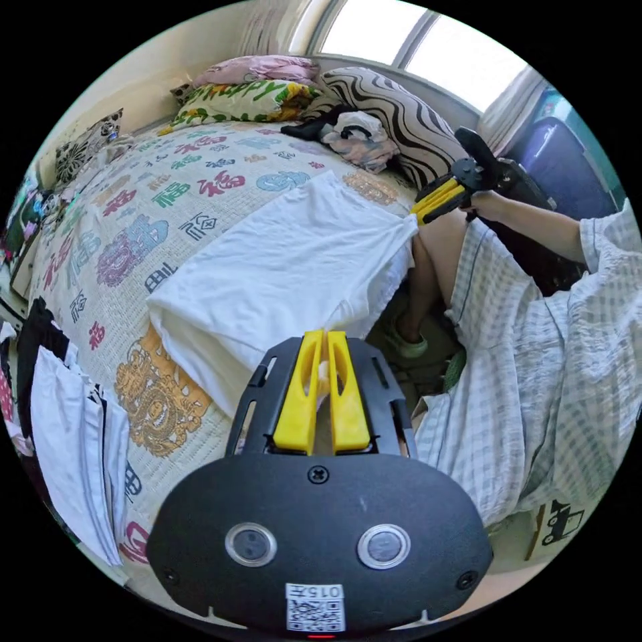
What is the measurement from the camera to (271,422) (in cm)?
6.6

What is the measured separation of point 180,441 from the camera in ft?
0.564

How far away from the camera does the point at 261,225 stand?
0.309 metres

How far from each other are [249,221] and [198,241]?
0.334 feet

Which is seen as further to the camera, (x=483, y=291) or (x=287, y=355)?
(x=483, y=291)

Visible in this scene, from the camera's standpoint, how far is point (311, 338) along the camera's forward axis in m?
0.115

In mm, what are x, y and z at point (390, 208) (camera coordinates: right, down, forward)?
(190, -342, 457)

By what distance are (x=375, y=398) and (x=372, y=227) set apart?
1.364 ft

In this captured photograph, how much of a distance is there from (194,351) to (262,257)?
0.182 m

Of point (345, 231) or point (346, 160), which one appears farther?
point (346, 160)

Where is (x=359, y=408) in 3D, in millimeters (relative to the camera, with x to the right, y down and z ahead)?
(14, 33, 72)

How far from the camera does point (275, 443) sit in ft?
0.198

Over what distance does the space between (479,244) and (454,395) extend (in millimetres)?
355

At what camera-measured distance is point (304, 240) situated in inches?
12.70

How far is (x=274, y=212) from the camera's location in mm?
327

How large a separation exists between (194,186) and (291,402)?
1.813 ft

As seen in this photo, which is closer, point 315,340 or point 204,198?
point 315,340

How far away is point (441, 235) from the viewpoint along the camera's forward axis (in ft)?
1.411

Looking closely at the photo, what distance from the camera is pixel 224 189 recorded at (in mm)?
332

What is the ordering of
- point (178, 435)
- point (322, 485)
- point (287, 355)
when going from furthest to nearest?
point (178, 435), point (287, 355), point (322, 485)

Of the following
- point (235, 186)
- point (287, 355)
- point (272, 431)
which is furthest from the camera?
point (235, 186)

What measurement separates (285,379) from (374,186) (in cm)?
65.1

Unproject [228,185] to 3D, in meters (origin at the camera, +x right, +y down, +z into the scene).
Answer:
(-0.231, -0.343, 0.340)
